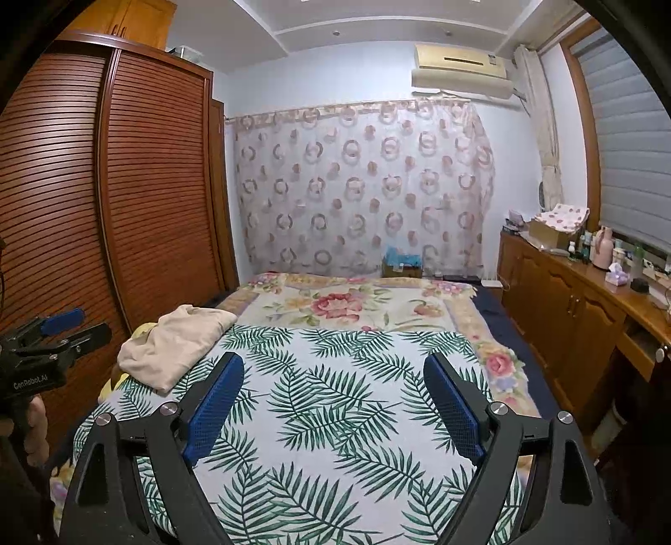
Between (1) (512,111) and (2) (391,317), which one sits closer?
(2) (391,317)

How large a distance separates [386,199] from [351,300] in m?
1.053

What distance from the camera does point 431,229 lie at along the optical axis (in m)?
1.927

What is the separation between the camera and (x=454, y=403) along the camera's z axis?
0.274 feet

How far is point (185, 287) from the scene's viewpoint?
3.666ft

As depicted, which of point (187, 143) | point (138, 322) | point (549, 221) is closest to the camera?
point (138, 322)

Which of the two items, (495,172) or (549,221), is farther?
(495,172)

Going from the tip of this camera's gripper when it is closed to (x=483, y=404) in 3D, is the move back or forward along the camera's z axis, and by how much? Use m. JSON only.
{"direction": "back", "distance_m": 0.054}

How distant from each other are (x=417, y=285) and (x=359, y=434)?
121.2cm

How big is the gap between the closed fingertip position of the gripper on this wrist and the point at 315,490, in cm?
19.8

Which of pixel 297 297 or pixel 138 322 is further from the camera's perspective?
pixel 297 297

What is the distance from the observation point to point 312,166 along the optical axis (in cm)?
196.2

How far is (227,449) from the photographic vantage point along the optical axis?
0.862ft

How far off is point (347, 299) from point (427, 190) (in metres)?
1.169

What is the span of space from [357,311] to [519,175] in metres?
1.751

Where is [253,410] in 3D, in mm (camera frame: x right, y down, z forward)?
(-115, 173, 330)

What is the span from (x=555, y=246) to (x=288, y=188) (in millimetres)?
2011

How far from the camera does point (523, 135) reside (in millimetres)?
1452

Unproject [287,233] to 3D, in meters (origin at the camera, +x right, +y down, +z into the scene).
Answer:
(-0.420, -0.463, 2.207)

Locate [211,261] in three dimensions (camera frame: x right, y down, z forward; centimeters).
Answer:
(-67.9, -14.2, 132.6)

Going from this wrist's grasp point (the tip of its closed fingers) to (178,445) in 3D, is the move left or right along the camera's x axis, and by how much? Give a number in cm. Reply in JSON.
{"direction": "left", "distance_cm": 5.0}

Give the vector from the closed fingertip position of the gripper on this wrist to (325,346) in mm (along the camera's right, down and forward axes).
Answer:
(-21, 72, 345)

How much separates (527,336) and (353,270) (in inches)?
56.97

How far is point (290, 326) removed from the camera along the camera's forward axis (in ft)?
3.465

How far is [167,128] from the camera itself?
84.4cm

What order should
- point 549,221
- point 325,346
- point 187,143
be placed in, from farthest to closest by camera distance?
point 549,221
point 187,143
point 325,346

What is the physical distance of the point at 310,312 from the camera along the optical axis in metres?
1.169
